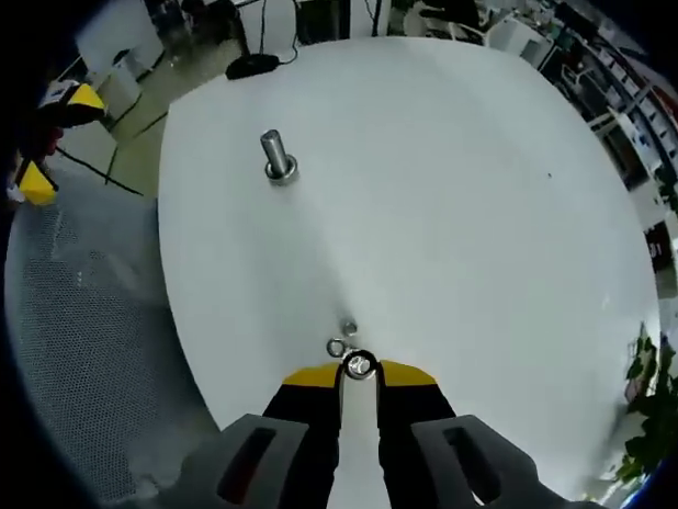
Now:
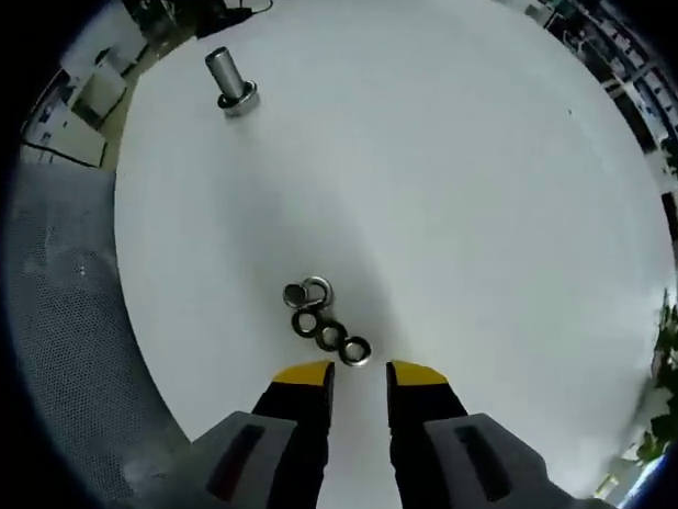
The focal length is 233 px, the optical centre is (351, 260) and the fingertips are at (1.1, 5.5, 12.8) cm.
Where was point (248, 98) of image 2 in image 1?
[292, 173]
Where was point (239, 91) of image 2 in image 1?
[284, 167]
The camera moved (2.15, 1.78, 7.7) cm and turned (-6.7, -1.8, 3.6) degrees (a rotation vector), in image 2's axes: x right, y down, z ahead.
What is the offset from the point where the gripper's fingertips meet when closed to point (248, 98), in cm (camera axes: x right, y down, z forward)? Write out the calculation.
Same point in image 1: (292, 173)
Lens distortion: too large to triangulate
Estimated depth ≈ 14.1 cm
Right of the camera ≈ -8.4 cm
Down from the camera ≈ -13.2 cm
From the fingertips = (right, down, depth) - fingertips = (-8.4, -13.2, 14.1) - (1.1, 5.5, 12.8) = (-9.5, -18.7, 1.3) cm
Is that point where the fingertips would close? no
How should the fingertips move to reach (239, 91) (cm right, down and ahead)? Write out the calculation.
Same point in image 1: (284, 167)
Lens distortion: too large to triangulate
Estimated depth ≈ 13.4 cm
Right of the camera ≈ -9.0 cm
Down from the camera ≈ -13.6 cm
From the fingertips = (right, down, depth) - fingertips = (-9.0, -13.6, 13.4) - (1.1, 5.5, 12.8) = (-10.1, -19.1, 0.6) cm
Is that point where the fingertips would close? no
